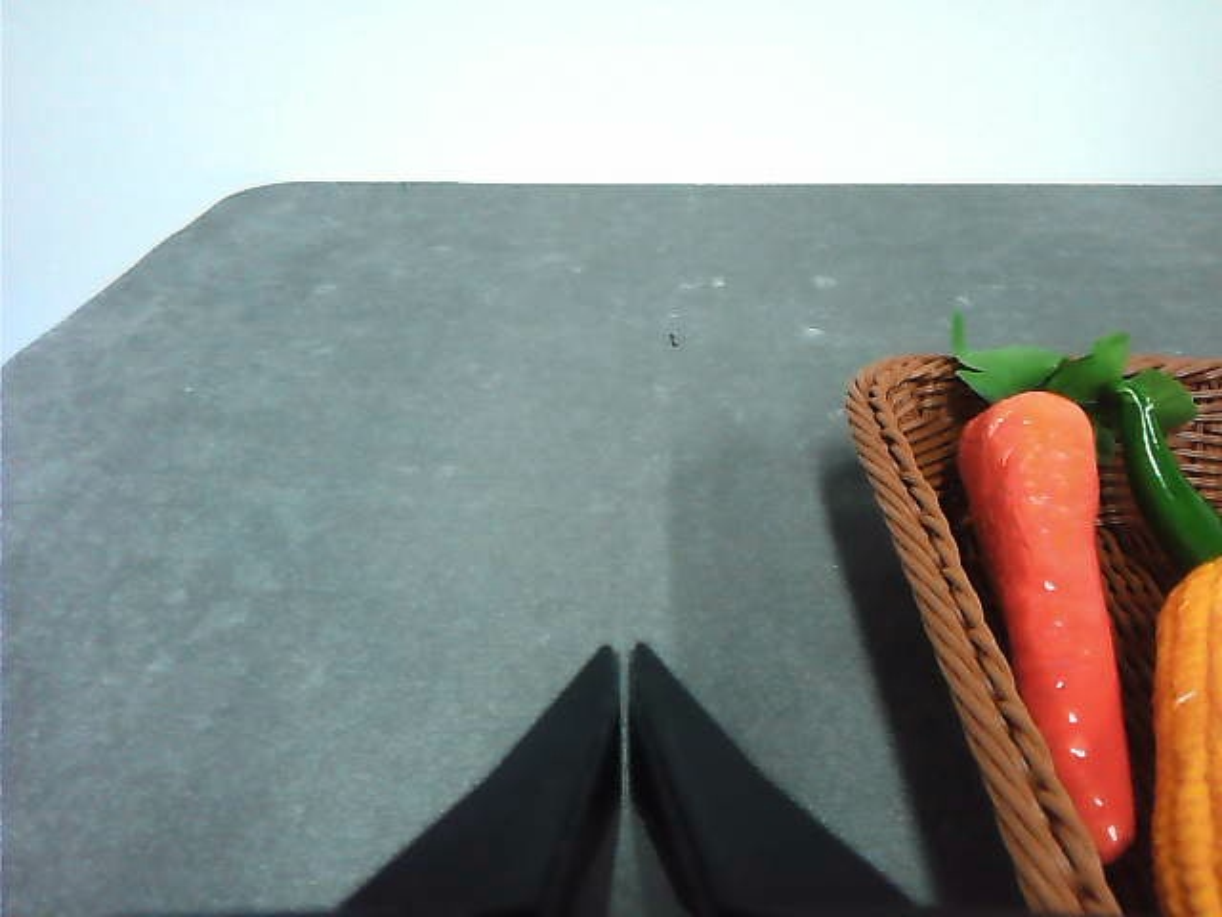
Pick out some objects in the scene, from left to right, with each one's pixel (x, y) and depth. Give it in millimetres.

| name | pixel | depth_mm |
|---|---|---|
| brown wicker basket | [907, 415] | 309 |
| red carrot | [1028, 469] | 263 |
| green chili pepper | [1177, 512] | 280 |

